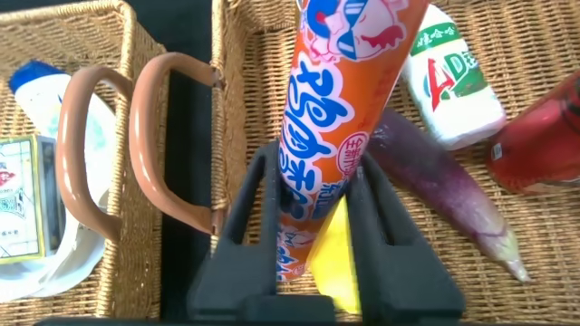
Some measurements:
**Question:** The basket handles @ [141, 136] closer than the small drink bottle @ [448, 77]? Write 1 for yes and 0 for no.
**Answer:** 1

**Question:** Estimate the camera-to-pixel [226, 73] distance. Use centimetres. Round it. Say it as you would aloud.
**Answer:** twenty-three centimetres

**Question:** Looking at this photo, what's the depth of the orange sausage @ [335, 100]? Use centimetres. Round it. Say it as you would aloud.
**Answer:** eight centimetres

